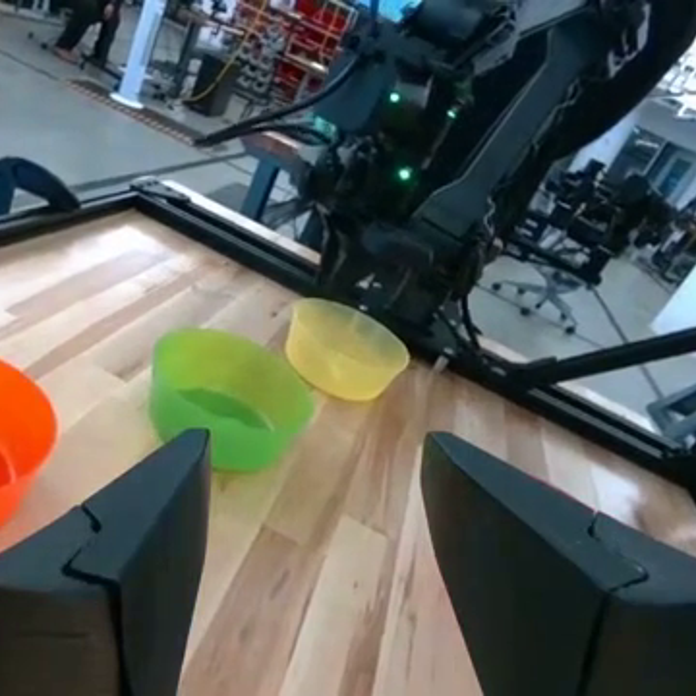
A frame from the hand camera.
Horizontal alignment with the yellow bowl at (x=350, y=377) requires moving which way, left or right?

Right

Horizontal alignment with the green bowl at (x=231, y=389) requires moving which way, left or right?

Left

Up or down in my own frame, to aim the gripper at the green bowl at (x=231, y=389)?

Down

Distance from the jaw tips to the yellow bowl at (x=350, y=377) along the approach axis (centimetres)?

About 41.8 cm

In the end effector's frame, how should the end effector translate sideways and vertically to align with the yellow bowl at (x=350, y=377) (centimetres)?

Right: 5.9 cm, down: 15.4 cm

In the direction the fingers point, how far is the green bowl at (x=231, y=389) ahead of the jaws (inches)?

About 14.0 in

